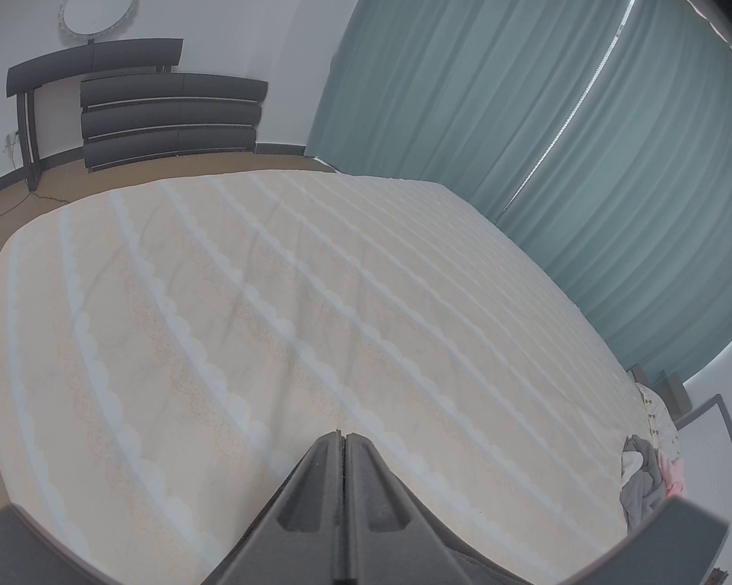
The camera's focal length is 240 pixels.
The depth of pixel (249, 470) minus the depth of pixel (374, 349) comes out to -12.2 centimetres.
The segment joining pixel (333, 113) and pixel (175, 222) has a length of 199.0 centimetres.
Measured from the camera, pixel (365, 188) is 59.8 centimetres away.
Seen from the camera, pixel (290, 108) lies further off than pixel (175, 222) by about 133.4 centimetres.
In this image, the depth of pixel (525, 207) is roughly 120.9 centimetres.
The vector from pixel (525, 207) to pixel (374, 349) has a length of 143.3 centimetres.
